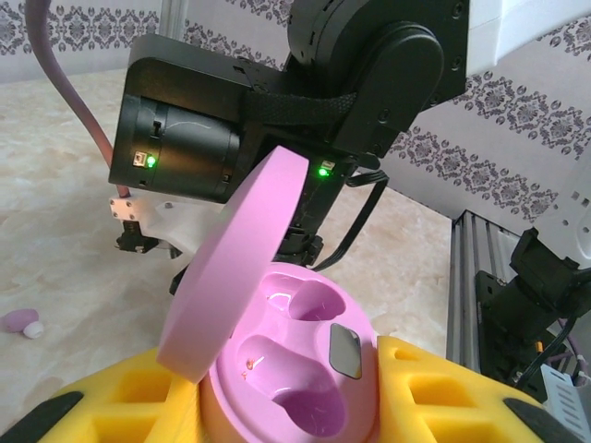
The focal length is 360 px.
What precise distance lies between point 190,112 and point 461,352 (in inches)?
15.48

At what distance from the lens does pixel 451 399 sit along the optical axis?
68 millimetres

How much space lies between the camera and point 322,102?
152 millimetres

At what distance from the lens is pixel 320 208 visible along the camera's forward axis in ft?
0.666

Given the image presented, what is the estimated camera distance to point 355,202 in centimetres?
60.2

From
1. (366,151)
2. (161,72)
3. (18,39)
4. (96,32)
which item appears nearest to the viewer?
(161,72)

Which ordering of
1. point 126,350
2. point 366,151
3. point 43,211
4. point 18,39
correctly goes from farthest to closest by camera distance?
1. point 18,39
2. point 43,211
3. point 126,350
4. point 366,151

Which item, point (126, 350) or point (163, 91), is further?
point (126, 350)

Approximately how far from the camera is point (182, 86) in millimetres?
150

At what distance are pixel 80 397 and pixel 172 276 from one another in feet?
1.003

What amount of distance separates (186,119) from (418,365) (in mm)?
133

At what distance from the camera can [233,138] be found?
168 mm

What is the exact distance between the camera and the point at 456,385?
0.068 m

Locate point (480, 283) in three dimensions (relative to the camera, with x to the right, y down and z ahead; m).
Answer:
(0.272, 0.084, 0.514)

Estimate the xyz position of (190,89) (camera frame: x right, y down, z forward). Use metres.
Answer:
(-0.041, -0.056, 0.151)

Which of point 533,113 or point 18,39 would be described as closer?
point 18,39

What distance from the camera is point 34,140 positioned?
45.0cm

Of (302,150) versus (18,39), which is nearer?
(302,150)

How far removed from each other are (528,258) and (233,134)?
1.264 feet

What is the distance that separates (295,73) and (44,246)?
28.5cm

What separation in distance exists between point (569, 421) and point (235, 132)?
1.478 ft

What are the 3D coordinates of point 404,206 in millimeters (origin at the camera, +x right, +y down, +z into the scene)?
(204, -33, 647)

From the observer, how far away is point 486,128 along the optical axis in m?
0.648
